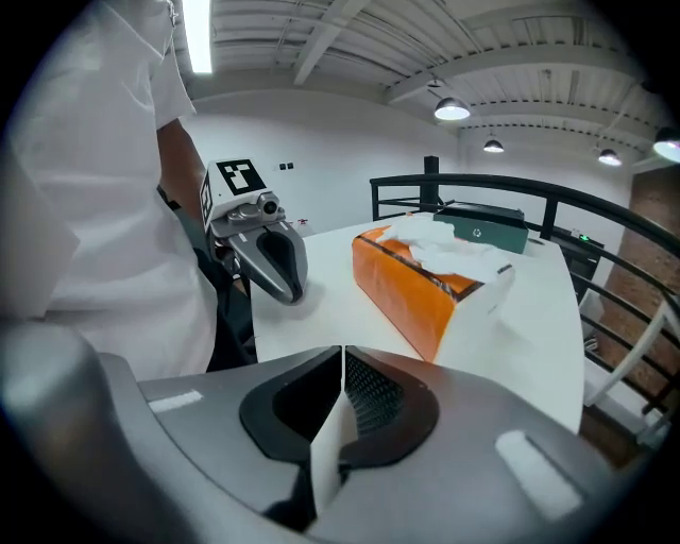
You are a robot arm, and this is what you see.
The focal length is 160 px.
**Question:** Tell me which of the box at (410, 288) and point (200, 252) is more distant from the lens.
**Answer:** Point (200, 252).

**Question:** What's the straight distance from the box at (410, 288) over to point (200, 252) in metres? No need to be exact.
**Answer:** 1.08 m.

**Question:** which one closer to camera, point (429, 174) or point (330, 128)?
**Answer:** Point (429, 174).

**Question:** Depth estimate for point (216, 163), please. (Unit: metres) No need to be exact.
**Answer:** 0.16 m.

**Question:** Point (374, 128) or point (374, 234): which one is nearer the camera?
**Answer:** Point (374, 234).

**Question:** What distance separates point (395, 187) from point (374, 128) in metres? No need to be exact.
**Answer:** 1.25 m.

**Question:** depth of point (395, 187)
(Unit: metres) No need to be exact.
**Answer:** 2.98 m.

